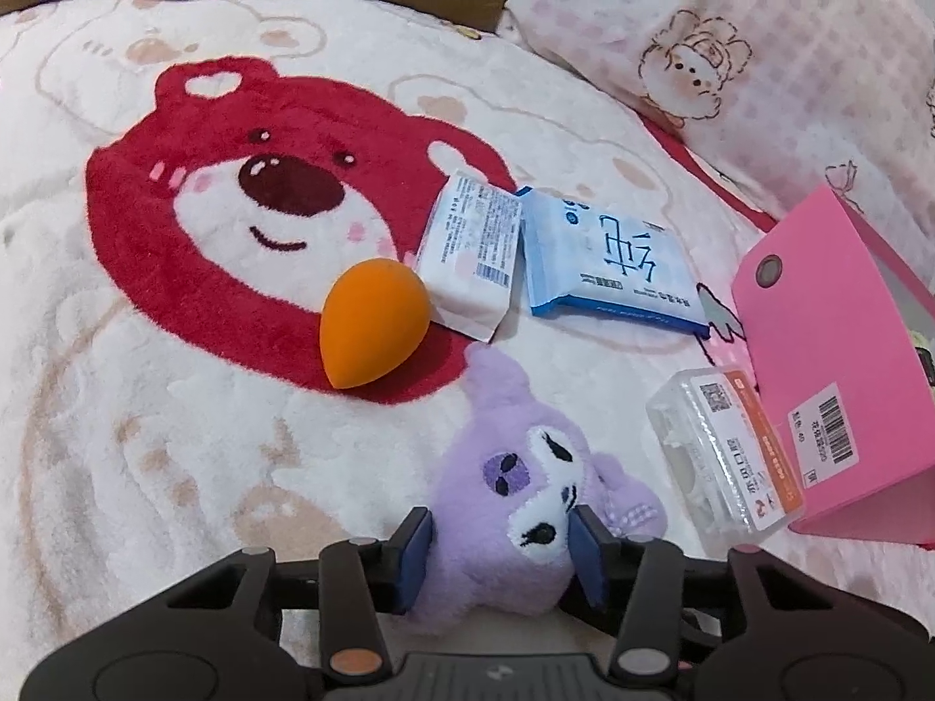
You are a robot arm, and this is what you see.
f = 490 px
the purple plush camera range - 14 centimetres
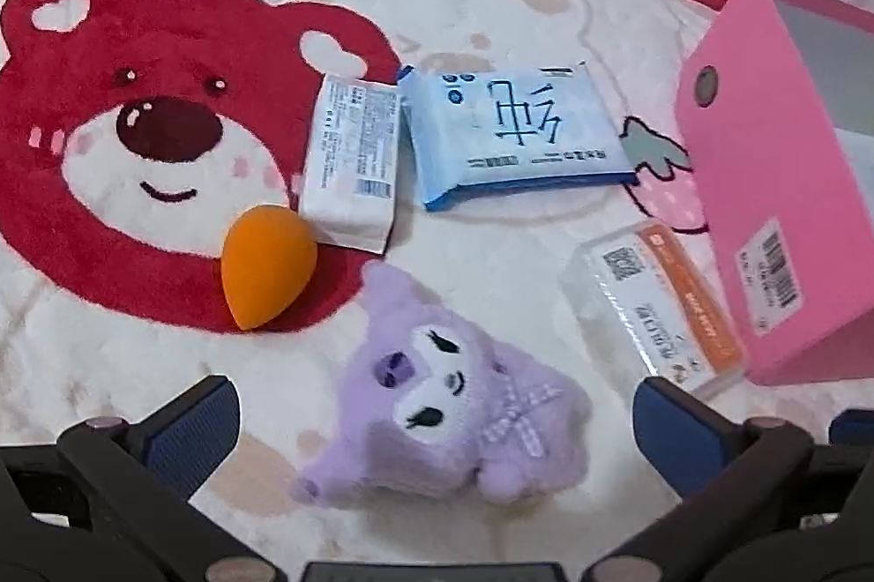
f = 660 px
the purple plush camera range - 23 centimetres
